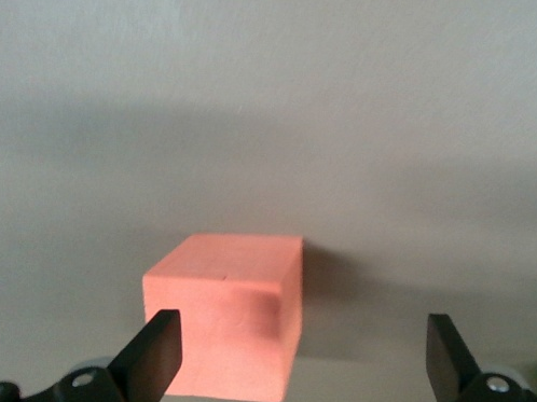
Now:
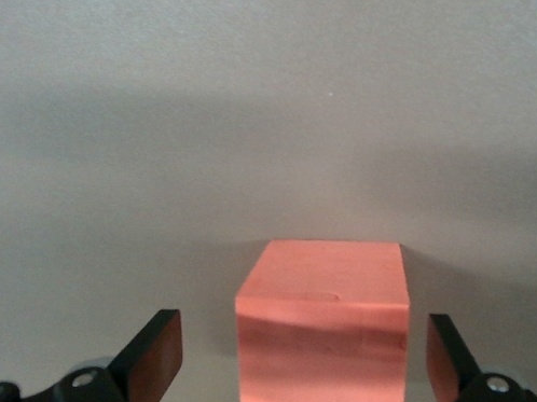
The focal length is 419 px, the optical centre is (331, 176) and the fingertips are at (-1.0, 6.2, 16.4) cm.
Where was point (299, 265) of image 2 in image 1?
[207, 253]
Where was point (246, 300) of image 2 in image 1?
[152, 279]
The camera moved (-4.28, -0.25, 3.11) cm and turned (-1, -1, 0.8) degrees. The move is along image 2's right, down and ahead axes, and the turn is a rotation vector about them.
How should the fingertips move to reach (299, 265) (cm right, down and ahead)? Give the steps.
Same point in image 1: (207, 253)
Lens distortion: small
With the camera's turn undone = (207, 253) rotated by (1, 1, -0.8) degrees = (216, 247)
Disparity in x = 216 - 299 = -83 px
Pixels from centre = 216 - 331 = -115 px
Depth = (focal length * move right - pixels from centre * move ahead) / disparity = (419 * (-4.28) - (-115) * 3.11) / (-83) = (-1793.32 - (-357.65)) / (-83) = -1435.67 / (-83) = 17.3 cm
Right of the camera = (x - centre x) * depth / focal length = (299 - 331) * 17.3 / 419 = -1.3 cm
Down from the camera = (y - centre y) * depth / focal length = (265 - 176) * 17.3 / 419 = 3.7 cm
From the fingertips = (right, down, depth) - fingertips = (-1.3, 3.7, 17.3) - (-1.0, 6.2, 16.4) = (-0.3, -2.5, 0.9) cm
Is that point where the fingertips would close? no
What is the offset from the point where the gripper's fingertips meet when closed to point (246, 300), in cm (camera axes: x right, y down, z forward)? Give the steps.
Same point in image 1: (152, 279)
Lens distortion: small
With the camera's turn undone = (152, 279) rotated by (1, 1, -0.8) degrees = (163, 273)
Disparity in x = 163 - 246 = -83 px
Pixels from centre = 163 - 331 = -168 px
Depth = (focal length * move right - pixels from centre * move ahead) / disparity = (419 * (-4.28) - (-168) * 3.11) / (-83) = (-1793.32 - (-522.48)) / (-83) = -1270.84 / (-83) = 15.3 cm
Right of the camera = (x - centre x) * depth / focal length = (246 - 331) * 15.3 / 419 = -3.1 cm
Down from the camera = (y - centre y) * depth / focal length = (300 - 176) * 15.3 / 419 = 4.5 cm
From the fingertips = (right, down, depth) - fingertips = (-3.1, 4.5, 15.3) - (-1.0, 6.2, 16.4) = (-2.1, -1.7, -1.1) cm
Is that point where the fingertips would close? no
